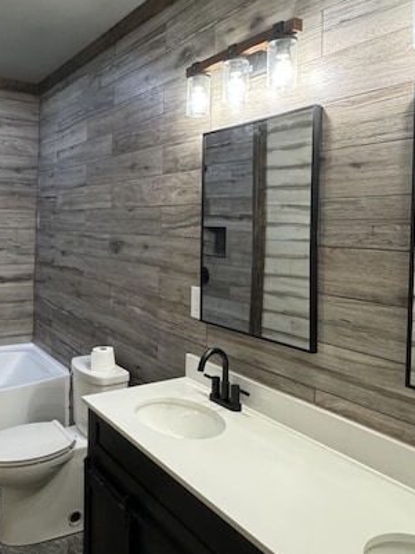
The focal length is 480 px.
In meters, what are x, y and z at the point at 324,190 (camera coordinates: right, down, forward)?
(0.35, -0.29, 1.60)

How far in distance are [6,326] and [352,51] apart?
324 centimetres

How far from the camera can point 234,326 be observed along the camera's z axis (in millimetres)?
1930

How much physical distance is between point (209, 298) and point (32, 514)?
1363 mm

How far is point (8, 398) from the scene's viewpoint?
2.92m

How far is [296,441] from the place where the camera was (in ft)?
5.41

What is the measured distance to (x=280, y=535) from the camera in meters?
1.14

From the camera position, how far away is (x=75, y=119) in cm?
311

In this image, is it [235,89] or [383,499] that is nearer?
[383,499]

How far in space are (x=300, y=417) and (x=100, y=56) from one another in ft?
7.69

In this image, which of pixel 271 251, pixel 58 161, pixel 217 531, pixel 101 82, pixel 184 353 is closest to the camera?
pixel 217 531

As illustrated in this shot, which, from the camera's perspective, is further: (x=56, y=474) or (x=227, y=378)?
(x=56, y=474)

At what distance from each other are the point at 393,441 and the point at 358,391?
150 mm

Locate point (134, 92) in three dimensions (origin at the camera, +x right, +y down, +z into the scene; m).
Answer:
(-0.40, -1.02, 2.48)

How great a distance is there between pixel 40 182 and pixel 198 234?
2.14 meters

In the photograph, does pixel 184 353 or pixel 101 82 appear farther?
pixel 101 82

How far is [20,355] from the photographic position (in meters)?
3.66

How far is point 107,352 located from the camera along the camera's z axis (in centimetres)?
243

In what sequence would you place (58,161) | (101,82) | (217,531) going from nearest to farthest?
1. (217,531)
2. (101,82)
3. (58,161)

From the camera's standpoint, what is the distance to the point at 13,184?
3.64 meters

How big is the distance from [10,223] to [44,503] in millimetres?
2194

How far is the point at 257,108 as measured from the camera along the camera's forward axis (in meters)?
1.81

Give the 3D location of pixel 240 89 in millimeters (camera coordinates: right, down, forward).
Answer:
(112, -724, 1804)
